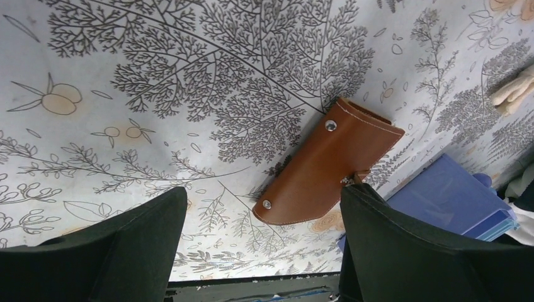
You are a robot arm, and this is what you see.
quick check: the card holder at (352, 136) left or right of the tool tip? right
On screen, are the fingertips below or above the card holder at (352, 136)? below
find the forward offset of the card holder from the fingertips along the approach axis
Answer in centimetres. 4 centimetres
